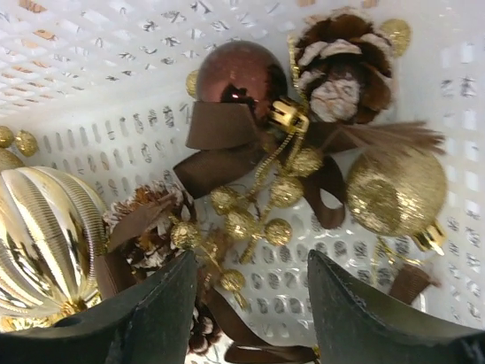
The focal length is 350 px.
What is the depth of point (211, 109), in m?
0.132
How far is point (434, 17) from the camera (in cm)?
11.0
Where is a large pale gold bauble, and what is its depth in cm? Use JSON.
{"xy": [36, 232], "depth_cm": 14.7}
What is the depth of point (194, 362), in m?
0.231
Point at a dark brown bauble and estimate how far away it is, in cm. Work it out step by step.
Position in the image: (239, 73)
Opposite edges: (203, 61), (285, 95)
Apparent size = sqrt((285 - 203)^2 + (95 - 61)^2) = 89 px
True size: about 3.4 cm
Depth = focal length * true size / apparent size = 350 * 3.4 / 89 = 13.4 cm
